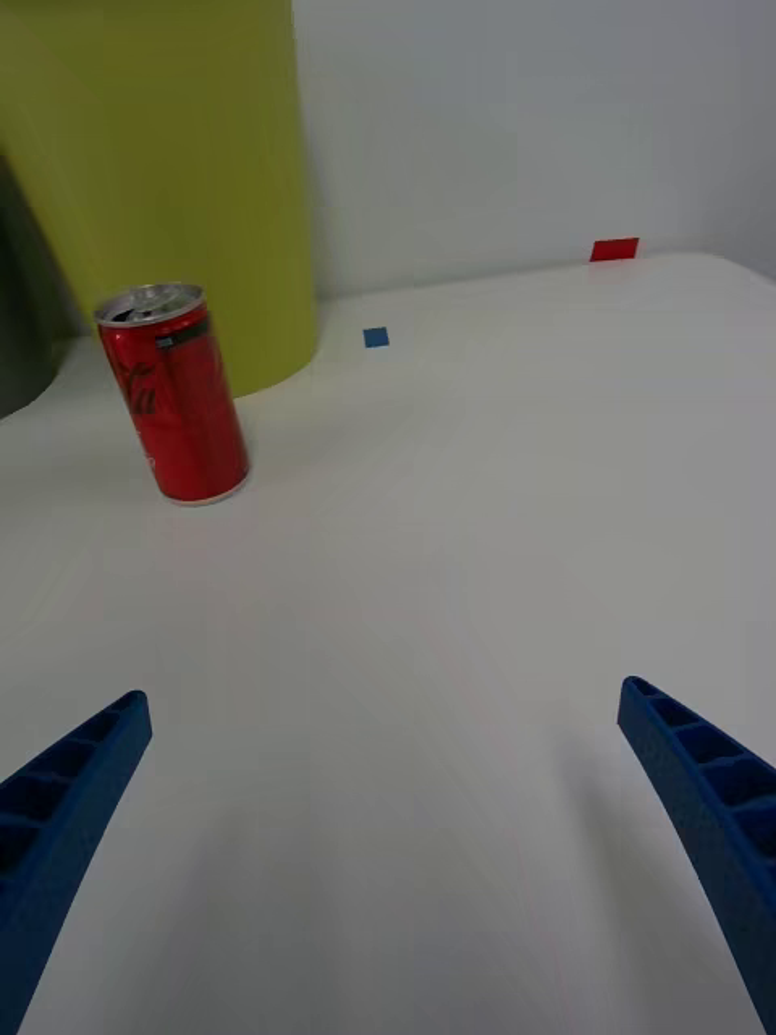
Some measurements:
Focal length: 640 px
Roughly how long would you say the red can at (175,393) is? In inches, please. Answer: About 4 inches.
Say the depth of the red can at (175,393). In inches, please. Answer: 12 inches.
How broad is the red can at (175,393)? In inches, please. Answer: Something like 2 inches.
